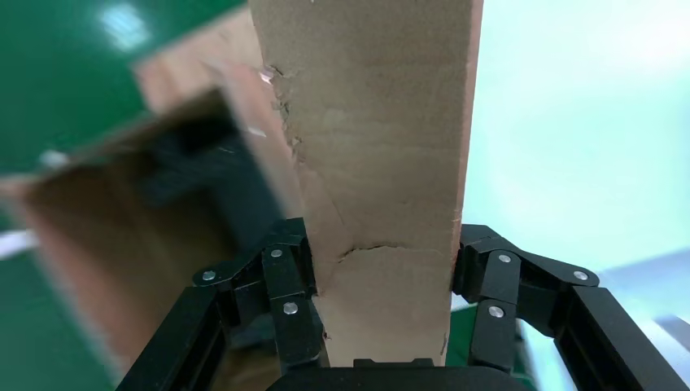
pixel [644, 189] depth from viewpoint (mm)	541
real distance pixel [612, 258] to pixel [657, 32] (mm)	346
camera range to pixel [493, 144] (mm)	550
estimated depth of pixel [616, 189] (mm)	546
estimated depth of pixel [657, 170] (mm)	528
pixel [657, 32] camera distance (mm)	472
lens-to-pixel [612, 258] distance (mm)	590
